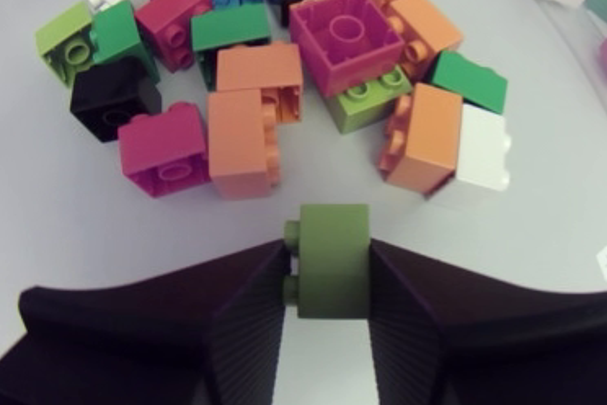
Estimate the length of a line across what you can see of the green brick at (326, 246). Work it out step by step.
Actual span ≈ 3.1 cm
Edge pixels: (326, 204), (326, 319)
Span in pixels = 319 - 204 = 115 px
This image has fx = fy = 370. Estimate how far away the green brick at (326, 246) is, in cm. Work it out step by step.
Distance from the camera = focal length × actual span / span in pixels = 370 × 3.1 / 115 = 10.0 cm
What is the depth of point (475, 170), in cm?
12.4
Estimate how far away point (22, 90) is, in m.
0.15
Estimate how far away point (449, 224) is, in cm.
14.9
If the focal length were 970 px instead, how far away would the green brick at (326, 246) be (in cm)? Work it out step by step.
Distance from the camera = focal length × actual span / span in pixels = 970 × 3.1 / 115 = 26.1 cm
